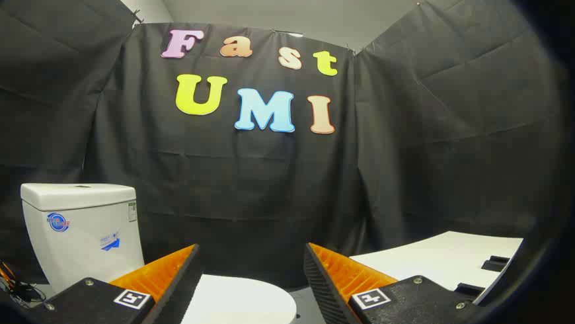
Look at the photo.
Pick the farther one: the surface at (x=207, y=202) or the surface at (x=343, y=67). the surface at (x=343, y=67)
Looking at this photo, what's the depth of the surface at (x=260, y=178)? 1.20m
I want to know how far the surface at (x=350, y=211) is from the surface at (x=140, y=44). 1.98m
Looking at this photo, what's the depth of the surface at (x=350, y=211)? 1.26m
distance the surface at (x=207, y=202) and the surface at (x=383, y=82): 1.40m
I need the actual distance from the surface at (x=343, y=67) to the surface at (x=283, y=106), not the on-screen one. 0.76m
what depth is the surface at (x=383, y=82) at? 1.29m
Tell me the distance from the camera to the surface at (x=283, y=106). 1.35m
